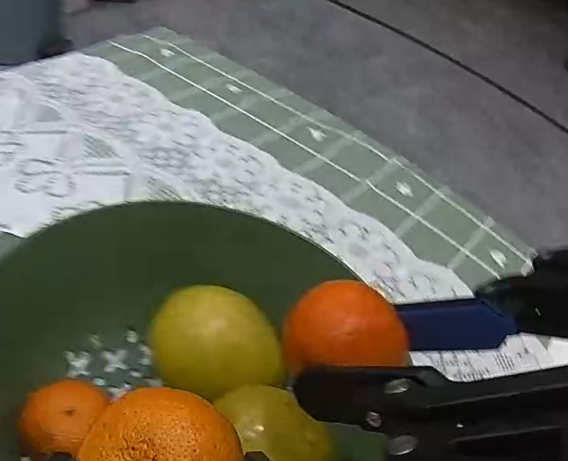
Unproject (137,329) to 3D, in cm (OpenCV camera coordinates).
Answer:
(-8.2, 5.5, 32.6)

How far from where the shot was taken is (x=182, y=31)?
5.739 feet

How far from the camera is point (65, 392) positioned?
250mm

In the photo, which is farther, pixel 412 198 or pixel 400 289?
pixel 412 198

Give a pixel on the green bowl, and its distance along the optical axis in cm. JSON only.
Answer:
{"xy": [82, 264], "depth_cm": 28.8}

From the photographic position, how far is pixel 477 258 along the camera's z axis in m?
0.475

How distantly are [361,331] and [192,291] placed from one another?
0.121m

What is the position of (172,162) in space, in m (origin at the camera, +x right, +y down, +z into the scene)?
(-0.088, -0.056, 0.473)

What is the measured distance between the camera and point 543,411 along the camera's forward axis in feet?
0.406

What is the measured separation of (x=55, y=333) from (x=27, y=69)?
0.369 metres

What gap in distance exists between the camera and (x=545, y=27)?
3178mm

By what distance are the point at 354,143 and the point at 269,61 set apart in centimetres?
121.2

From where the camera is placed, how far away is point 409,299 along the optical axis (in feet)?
1.366

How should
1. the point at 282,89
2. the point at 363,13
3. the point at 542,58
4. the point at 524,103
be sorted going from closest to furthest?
the point at 282,89 → the point at 524,103 → the point at 363,13 → the point at 542,58

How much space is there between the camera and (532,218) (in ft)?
4.620

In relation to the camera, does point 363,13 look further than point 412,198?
Yes

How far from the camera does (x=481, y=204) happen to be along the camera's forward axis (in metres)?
1.386

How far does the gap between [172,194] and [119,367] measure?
16.2 cm

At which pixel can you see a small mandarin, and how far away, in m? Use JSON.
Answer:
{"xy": [64, 419], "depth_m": 0.240}
